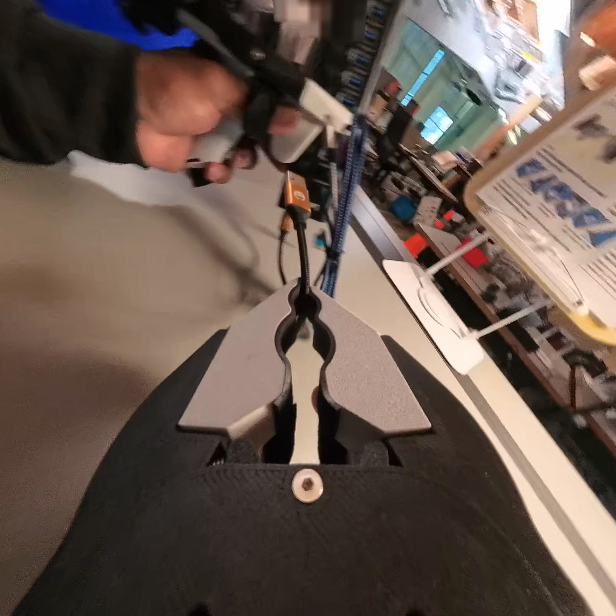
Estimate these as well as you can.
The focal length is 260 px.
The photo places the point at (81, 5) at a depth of 28.1 centimeters.
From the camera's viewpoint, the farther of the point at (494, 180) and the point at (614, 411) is the point at (614, 411).
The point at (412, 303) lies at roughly 43.3 centimeters from the camera.
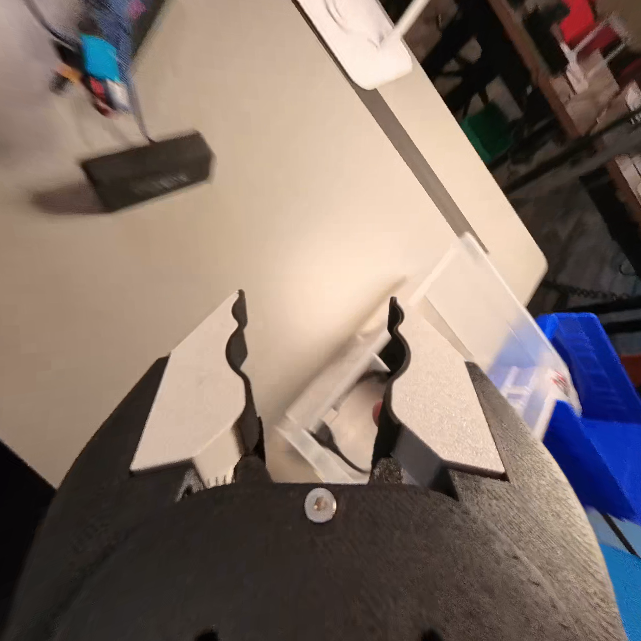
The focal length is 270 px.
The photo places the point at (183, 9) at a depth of 32.4 centimeters.
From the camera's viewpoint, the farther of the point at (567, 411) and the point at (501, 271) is the point at (501, 271).
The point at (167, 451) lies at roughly 6.3 centimeters from the camera.
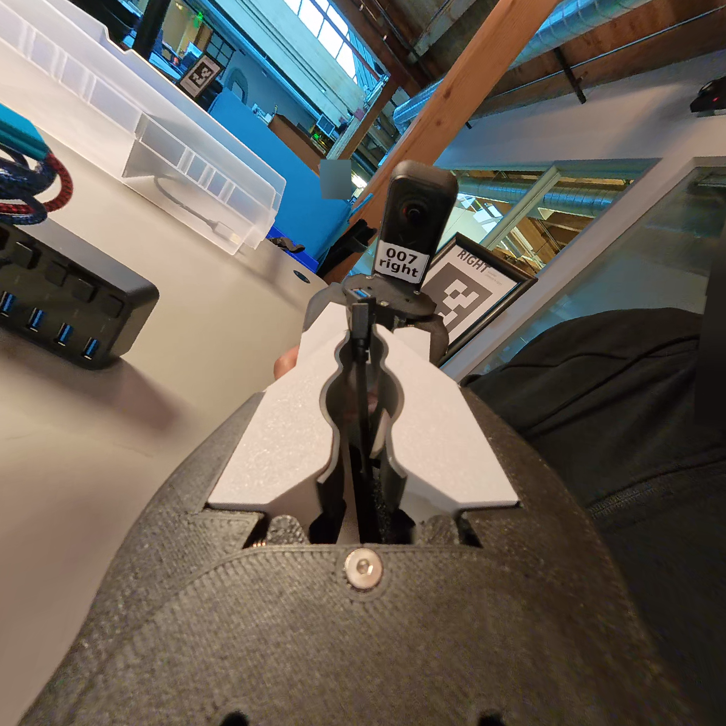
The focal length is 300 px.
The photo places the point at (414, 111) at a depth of 460.0 centimeters.
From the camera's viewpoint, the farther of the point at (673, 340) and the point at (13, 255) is the point at (673, 340).
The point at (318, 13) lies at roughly 474.8 centimeters from the camera.
